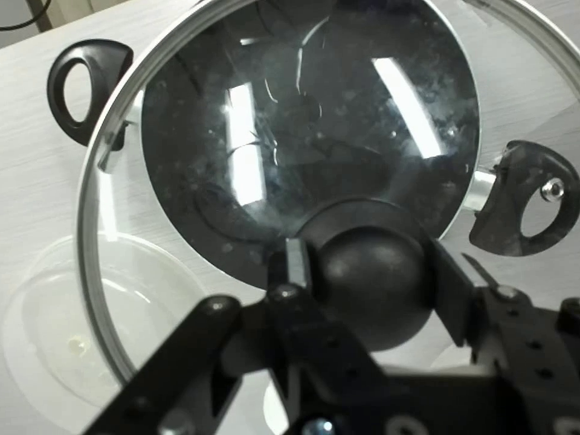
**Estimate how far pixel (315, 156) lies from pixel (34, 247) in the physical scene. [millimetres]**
450 mm.

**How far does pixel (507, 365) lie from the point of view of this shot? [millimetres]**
93 mm.

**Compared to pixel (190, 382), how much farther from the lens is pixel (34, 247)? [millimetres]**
437 mm.

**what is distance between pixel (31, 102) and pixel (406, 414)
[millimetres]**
511 mm.

